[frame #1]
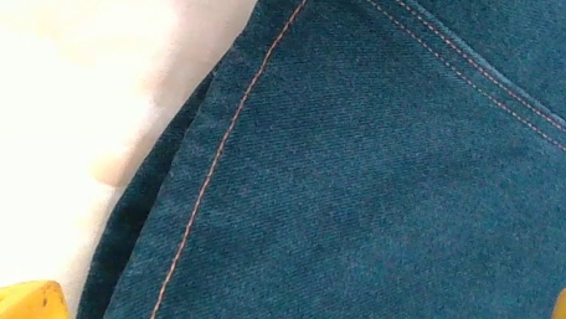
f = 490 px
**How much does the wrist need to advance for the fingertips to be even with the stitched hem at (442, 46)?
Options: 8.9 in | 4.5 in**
4.5 in

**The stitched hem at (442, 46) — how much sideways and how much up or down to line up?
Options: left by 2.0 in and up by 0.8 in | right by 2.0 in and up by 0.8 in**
right by 2.0 in and up by 0.8 in

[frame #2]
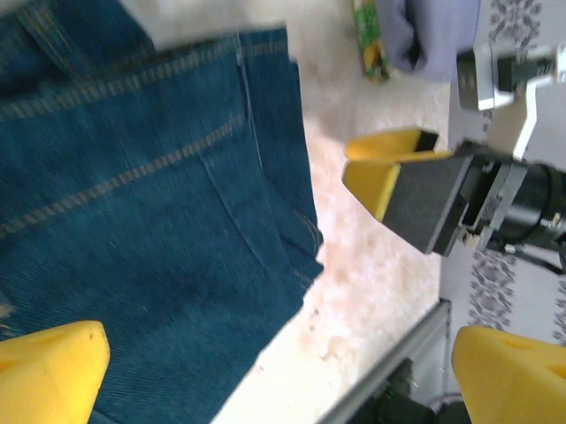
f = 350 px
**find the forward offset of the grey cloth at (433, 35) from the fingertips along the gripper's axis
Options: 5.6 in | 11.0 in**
11.0 in

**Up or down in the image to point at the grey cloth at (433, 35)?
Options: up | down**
up

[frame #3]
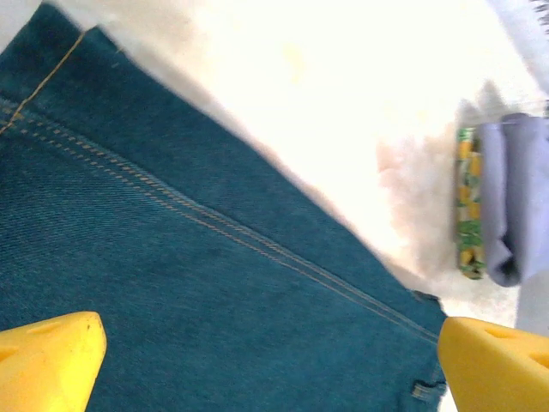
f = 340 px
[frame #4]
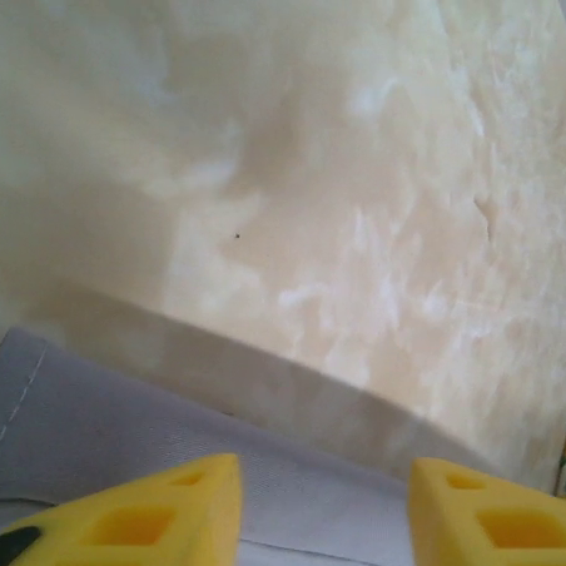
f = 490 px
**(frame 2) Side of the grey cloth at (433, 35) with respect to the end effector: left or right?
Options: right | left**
right

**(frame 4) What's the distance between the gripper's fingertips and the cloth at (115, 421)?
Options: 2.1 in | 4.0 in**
2.1 in

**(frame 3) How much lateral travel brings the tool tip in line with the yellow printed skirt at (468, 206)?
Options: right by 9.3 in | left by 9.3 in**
right by 9.3 in

